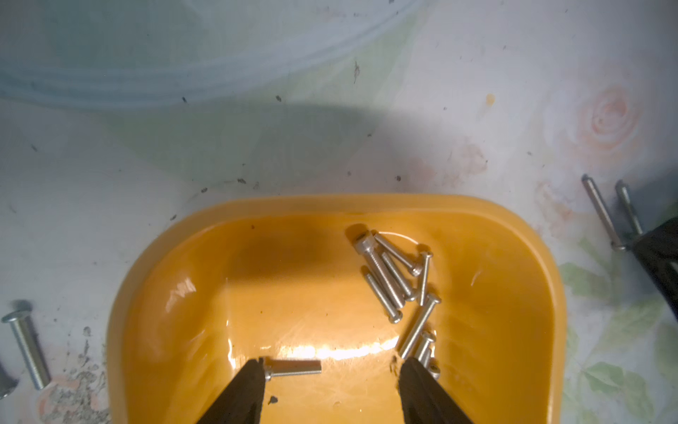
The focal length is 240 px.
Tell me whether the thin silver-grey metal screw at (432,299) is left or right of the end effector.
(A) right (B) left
(A) right
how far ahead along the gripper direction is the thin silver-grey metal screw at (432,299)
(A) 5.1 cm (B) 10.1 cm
(A) 5.1 cm
